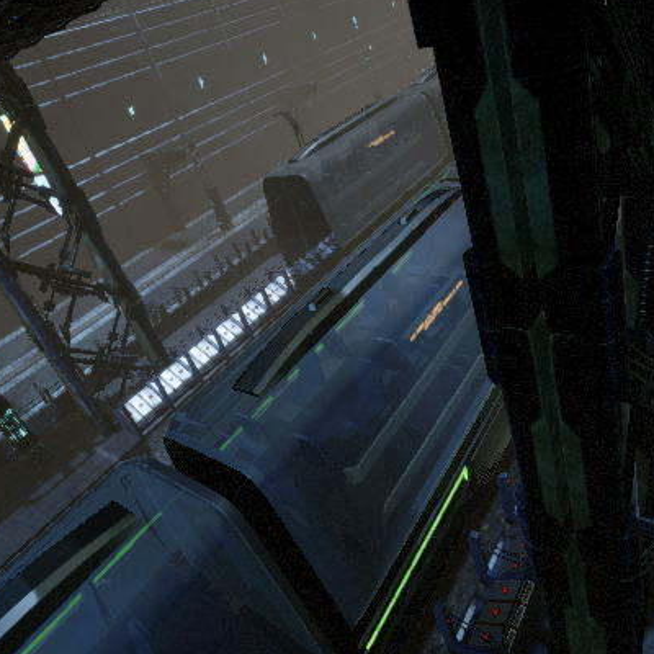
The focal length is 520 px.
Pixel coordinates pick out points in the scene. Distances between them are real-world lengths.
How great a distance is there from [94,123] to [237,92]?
1049 cm

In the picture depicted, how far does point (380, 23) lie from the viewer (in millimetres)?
44599

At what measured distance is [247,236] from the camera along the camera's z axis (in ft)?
88.4

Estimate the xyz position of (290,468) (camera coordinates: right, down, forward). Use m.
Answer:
(-0.57, 2.11, 8.21)

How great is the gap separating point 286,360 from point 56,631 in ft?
13.8

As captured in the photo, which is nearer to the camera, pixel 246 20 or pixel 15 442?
pixel 15 442

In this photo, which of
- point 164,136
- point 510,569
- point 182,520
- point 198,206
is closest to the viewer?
point 182,520

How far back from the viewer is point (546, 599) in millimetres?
6761

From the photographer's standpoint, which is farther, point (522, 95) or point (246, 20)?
point (246, 20)

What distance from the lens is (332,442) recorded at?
7685 mm

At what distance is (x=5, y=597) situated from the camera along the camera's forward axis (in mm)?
5040

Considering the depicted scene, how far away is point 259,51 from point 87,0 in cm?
3084

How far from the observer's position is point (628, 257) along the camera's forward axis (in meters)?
6.16

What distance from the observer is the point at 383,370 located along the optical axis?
945cm

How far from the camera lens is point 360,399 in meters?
8.25

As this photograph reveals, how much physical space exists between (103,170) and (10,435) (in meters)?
17.8

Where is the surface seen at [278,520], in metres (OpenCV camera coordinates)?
(-0.56, 2.19, 6.25)

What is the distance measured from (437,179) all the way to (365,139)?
10.9ft

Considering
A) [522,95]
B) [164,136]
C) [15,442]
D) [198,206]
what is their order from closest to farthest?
[522,95] < [15,442] < [164,136] < [198,206]

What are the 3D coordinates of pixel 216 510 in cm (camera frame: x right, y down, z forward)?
(-120, 195, 585)

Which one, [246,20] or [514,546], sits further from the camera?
[246,20]

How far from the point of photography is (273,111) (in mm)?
36279

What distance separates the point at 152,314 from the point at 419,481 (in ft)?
46.4
